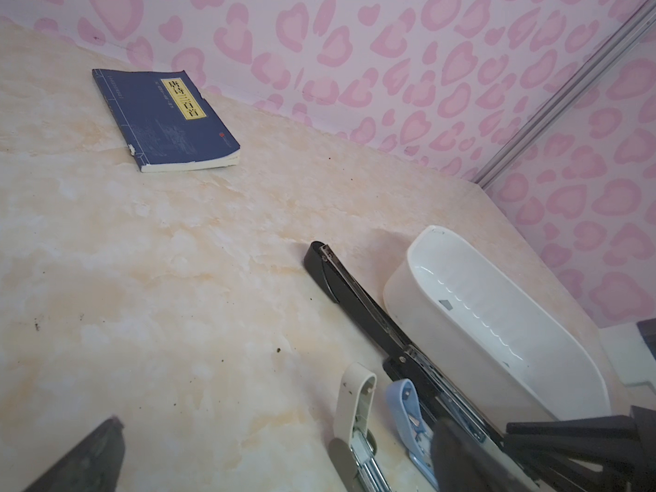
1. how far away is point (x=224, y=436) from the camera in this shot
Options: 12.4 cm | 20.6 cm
20.6 cm
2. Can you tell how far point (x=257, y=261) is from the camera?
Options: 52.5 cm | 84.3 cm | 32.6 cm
32.6 cm
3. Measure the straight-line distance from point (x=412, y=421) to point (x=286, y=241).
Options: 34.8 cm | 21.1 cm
21.1 cm
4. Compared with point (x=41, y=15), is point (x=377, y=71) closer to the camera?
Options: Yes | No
No
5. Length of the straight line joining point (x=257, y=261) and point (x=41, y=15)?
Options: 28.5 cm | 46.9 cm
46.9 cm
